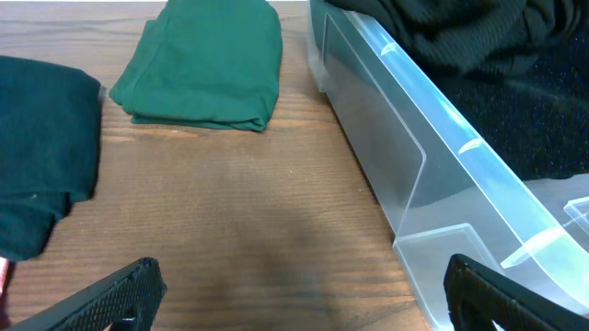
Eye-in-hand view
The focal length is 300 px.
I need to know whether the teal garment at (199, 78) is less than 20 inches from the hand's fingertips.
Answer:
yes
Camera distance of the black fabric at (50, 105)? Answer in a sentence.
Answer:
Looking through the camera, the black fabric at (50, 105) is about 10.5 inches away.
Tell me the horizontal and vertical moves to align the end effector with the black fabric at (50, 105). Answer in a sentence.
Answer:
In the wrist camera view, aligning the jaws with the black fabric at (50, 105) takes a move of 8.7 inches left and 0.2 inches up.
